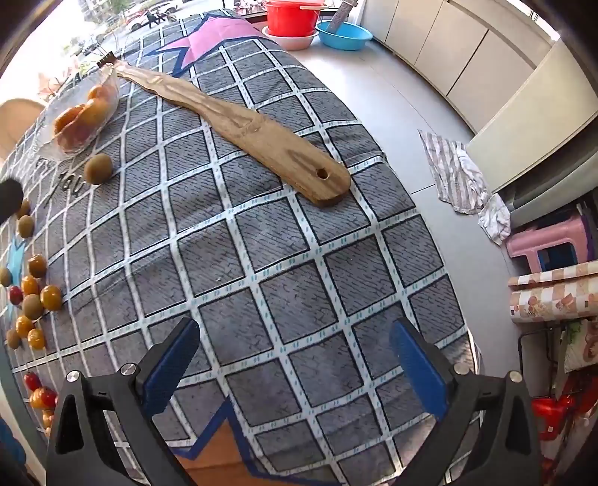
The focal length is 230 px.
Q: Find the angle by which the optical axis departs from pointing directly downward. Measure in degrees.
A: 16°
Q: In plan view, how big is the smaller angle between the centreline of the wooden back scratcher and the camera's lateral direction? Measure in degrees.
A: 40°
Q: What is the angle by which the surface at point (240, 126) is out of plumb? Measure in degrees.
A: 84°
